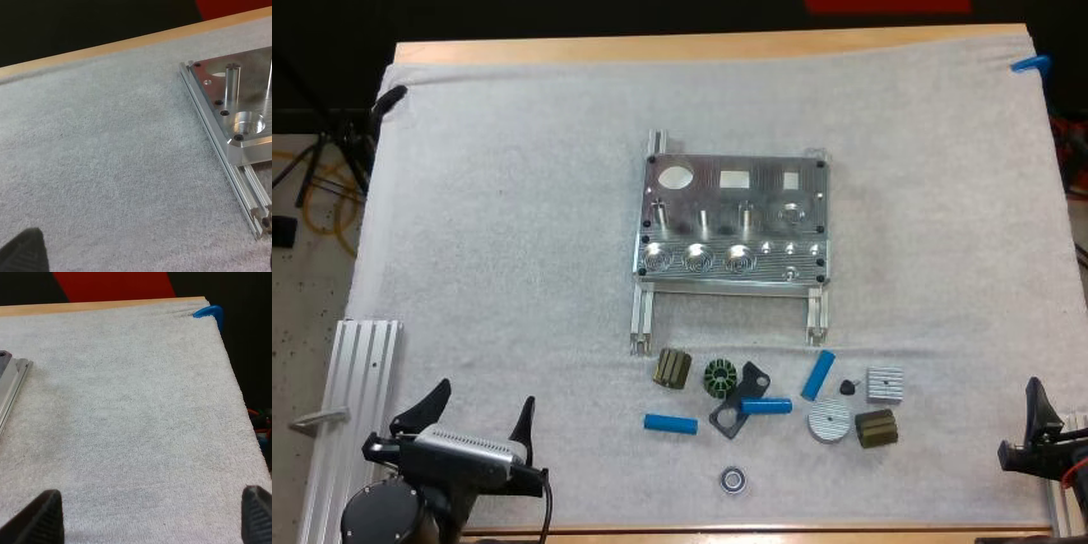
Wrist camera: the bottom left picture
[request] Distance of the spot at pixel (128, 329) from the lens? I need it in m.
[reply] Approximately 0.626 metres
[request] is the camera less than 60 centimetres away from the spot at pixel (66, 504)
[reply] Yes
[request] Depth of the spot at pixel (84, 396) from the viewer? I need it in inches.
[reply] Approximately 19.7 inches
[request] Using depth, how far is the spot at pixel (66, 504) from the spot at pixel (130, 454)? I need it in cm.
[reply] Approximately 9.9 centimetres
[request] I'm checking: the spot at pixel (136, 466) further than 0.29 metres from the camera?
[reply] Yes
